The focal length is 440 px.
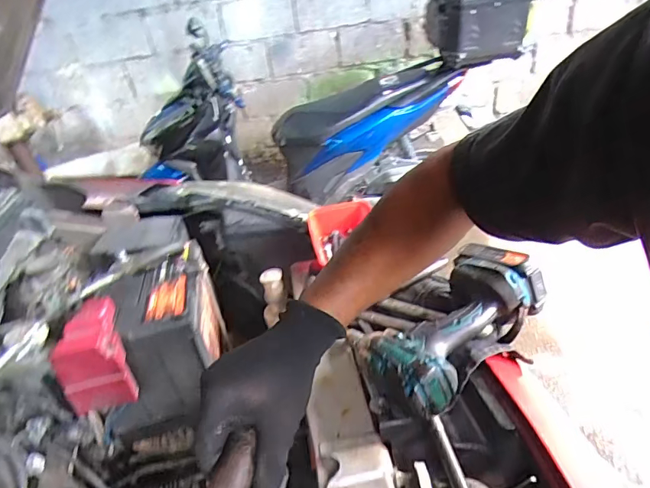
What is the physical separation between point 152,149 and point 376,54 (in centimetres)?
144.1

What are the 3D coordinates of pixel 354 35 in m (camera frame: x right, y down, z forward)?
(0.173, -1.223, 2.590)

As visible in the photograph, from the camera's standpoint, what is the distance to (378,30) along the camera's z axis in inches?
102.96

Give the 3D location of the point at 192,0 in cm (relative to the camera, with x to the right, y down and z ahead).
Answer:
(-69.3, -127.2, 230.4)

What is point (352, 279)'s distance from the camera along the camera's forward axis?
38.4 centimetres

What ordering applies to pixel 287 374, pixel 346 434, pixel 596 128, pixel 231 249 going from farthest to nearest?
pixel 231 249 → pixel 346 434 → pixel 287 374 → pixel 596 128

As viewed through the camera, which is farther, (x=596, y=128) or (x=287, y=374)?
(x=287, y=374)

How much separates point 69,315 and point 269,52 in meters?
2.211

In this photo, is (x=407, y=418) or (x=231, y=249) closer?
(x=407, y=418)

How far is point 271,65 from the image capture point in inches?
99.67

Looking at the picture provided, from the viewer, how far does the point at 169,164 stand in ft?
6.934

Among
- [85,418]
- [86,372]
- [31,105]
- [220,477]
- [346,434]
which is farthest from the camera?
[31,105]

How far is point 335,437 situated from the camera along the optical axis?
469 millimetres

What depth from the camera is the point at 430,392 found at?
44.0 cm

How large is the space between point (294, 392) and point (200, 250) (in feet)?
1.644

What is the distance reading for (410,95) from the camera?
6.505ft

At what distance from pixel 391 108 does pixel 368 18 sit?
93.9 centimetres

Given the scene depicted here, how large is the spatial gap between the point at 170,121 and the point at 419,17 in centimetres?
156.2

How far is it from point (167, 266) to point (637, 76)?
0.640 metres

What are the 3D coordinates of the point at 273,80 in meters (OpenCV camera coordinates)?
(-0.305, -0.964, 2.604)

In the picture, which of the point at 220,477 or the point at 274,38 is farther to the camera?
the point at 274,38

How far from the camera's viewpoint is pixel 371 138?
202.1 cm

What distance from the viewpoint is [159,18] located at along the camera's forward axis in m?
2.221
